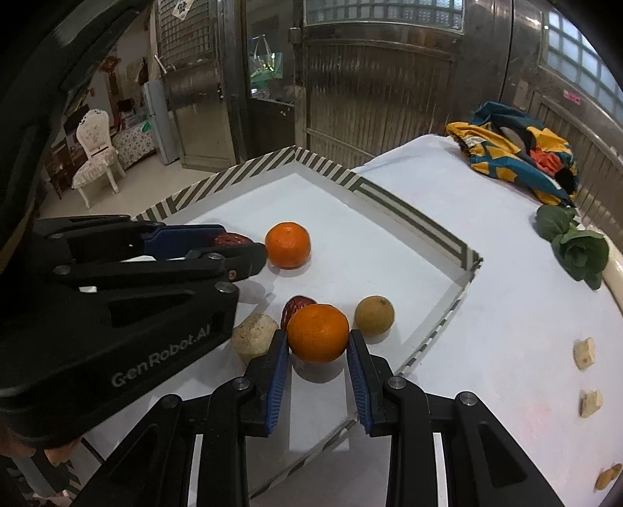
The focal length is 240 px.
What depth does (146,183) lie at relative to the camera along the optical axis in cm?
186.3

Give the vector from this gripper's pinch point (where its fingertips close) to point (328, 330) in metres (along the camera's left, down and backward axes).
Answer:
(-0.006, -0.012, 0.018)

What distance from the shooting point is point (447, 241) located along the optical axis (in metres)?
0.16

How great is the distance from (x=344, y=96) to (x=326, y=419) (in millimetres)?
944

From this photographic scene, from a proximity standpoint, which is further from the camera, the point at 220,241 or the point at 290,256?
the point at 290,256

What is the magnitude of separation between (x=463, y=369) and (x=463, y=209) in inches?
7.78

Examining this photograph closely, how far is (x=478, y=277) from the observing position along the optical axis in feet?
0.59

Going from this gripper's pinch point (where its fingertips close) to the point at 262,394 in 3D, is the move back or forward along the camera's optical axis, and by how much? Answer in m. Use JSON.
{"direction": "back", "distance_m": 0.053}

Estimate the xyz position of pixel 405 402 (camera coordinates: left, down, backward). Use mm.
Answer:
(-30, 40, -66)

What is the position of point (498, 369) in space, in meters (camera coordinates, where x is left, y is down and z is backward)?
(-0.137, 0.068, -0.129)

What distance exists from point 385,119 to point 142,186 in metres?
2.33

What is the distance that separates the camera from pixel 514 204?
0.26 metres

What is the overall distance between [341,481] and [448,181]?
14.06 inches

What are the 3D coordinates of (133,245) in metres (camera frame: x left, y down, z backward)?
(0.096, -0.017, -0.102)

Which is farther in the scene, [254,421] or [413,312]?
[413,312]

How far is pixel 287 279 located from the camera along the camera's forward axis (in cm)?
17.6

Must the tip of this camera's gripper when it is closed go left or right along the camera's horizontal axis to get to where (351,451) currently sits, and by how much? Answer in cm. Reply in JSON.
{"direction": "right", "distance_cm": 2.0}

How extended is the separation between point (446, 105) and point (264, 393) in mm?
726

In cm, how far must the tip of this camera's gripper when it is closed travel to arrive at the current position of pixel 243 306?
6.1

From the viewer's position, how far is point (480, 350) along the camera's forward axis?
0.14m

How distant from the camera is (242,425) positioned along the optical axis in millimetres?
63

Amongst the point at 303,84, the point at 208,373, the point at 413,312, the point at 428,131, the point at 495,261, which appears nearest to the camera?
the point at 208,373

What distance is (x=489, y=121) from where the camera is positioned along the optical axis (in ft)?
1.10

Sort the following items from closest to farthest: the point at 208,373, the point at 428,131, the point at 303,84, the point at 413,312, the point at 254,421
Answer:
the point at 254,421, the point at 208,373, the point at 413,312, the point at 428,131, the point at 303,84

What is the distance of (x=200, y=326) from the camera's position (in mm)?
61

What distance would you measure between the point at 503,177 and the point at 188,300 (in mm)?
474

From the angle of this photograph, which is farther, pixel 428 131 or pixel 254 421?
pixel 428 131
